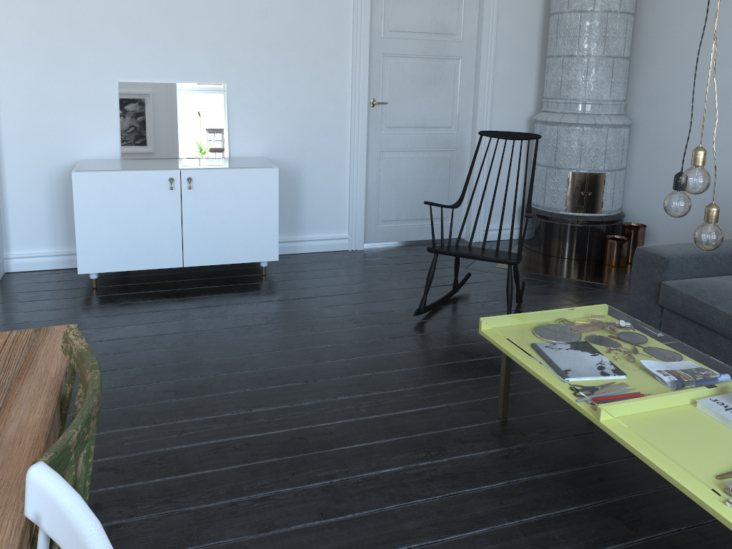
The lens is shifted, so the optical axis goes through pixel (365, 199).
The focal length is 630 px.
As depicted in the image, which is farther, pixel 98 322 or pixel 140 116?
pixel 140 116

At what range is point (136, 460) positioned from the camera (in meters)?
2.16

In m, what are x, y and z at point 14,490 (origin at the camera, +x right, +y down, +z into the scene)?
(-0.50, 0.41, 0.90)

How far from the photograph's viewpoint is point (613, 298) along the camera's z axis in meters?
3.93

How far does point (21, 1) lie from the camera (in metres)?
3.86

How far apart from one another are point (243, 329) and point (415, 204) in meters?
2.13

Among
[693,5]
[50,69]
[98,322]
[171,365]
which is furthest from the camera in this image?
[693,5]

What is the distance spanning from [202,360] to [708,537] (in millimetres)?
2075

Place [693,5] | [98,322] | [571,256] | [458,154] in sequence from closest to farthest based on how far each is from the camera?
[98,322]
[693,5]
[571,256]
[458,154]

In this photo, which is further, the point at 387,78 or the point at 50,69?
the point at 387,78

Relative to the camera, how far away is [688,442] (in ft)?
31.5

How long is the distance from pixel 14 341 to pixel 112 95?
304cm

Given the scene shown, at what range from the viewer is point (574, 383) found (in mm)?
10027

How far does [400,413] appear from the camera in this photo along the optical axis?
250 cm

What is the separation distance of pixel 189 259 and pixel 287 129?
1196 millimetres

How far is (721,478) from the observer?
926 cm

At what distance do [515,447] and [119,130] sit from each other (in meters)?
3.19

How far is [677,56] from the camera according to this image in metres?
4.44

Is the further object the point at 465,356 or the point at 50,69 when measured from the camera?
the point at 50,69

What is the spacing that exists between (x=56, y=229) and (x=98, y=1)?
1.50m

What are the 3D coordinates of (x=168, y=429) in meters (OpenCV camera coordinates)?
(-0.74, 0.86, 2.35)

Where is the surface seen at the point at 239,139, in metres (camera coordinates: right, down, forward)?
(-0.89, -0.43, 4.44)

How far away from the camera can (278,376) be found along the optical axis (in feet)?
9.14
